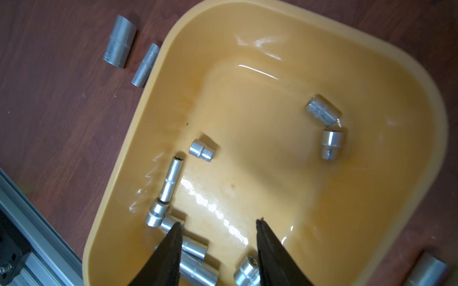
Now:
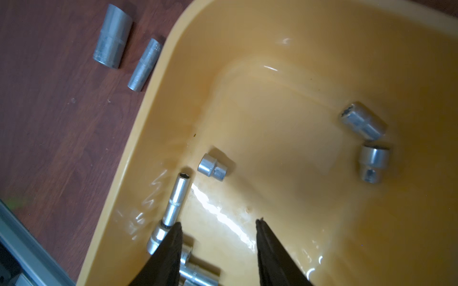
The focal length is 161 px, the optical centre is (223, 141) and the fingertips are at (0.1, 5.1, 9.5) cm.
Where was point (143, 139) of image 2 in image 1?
[141, 126]
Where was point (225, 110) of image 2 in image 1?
[213, 102]
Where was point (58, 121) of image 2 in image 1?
[70, 114]
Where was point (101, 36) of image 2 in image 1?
[110, 40]
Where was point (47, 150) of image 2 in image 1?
[59, 140]
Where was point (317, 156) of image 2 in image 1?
[287, 139]
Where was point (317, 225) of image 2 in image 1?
[288, 198]
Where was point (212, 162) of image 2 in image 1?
[201, 146]
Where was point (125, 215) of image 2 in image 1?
[126, 192]
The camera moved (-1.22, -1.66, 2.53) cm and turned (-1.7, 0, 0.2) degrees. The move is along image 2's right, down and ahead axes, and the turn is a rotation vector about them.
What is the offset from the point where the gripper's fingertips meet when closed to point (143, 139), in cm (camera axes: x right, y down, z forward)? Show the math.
In image 1: (141, 126)
Lens distortion: small, but non-square pixels can throw off triangulation
Depth by eye ≈ 8.8 cm
Right of the camera = (x - centre x) · depth / focal length = (143 - 223) · 8.8 / 161 = -4.4 cm
Down from the camera = (y - centre y) · depth / focal length = (139 - 141) · 8.8 / 161 = -0.1 cm
From the fingertips = (right, down, depth) - fingertips = (-4.4, -0.1, 8.8) - (0.1, 5.1, 9.5) = (-4.5, -5.2, -0.7) cm
Would closing now pinch that exact spot? no
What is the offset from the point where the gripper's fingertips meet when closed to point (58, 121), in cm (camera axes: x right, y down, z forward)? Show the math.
In image 1: (70, 114)
Lens distortion: small
With the camera's turn undone = (70, 114) rotated by (1.7, 0, -0.2) degrees = (69, 110)
Shift in x = 69 - 58 = 11 px
Pixels from centre = 69 - 223 = -154 px
Depth = (focal length · move right - pixels from centre · move ahead) / shift = (161 · (-1.22) - (-154) · 2.53) / 11 = (-196.42 - (-389.62)) / 11 = 193.2 / 11 = 17.6 cm
Right of the camera ≈ -18.0 cm
Down from the camera ≈ -2.0 cm
From the fingertips = (right, down, depth) - fingertips = (-18.0, -2.0, 17.6) - (0.1, 5.1, 9.5) = (-18.1, -7.1, 8.1) cm
Would closing now pinch that exact spot? no
